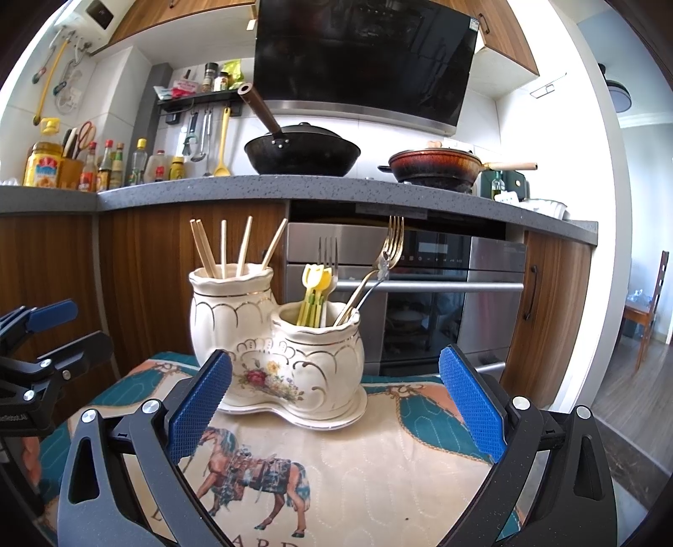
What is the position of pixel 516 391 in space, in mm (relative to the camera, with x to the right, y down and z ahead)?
(585, 371, 635)

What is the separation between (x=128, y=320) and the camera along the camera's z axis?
1.480ft

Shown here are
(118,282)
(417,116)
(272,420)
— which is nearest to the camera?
(272,420)

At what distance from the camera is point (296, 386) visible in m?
0.202

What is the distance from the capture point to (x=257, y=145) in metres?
0.621

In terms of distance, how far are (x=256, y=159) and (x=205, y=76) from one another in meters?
0.602

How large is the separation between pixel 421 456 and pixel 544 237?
68.1cm

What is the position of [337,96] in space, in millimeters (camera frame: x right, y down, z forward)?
(2, -728, 860)

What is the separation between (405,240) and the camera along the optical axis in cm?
49.9

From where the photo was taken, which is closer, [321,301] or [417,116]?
[321,301]

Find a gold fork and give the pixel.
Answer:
(379, 269)

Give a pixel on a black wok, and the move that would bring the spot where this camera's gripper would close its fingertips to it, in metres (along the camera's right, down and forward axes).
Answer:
[302,151], offset (-0.091, -0.365, 0.486)

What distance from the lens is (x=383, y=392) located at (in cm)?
29.1

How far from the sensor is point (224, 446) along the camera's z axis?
0.187m

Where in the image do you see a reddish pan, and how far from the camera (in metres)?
(433, 166), 0.674 metres

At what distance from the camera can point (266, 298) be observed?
0.763 ft

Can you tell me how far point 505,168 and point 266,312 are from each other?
2.809ft

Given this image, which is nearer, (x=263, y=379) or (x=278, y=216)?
(x=263, y=379)

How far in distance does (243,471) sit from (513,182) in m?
1.230

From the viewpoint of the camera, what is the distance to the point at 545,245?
21.77 inches
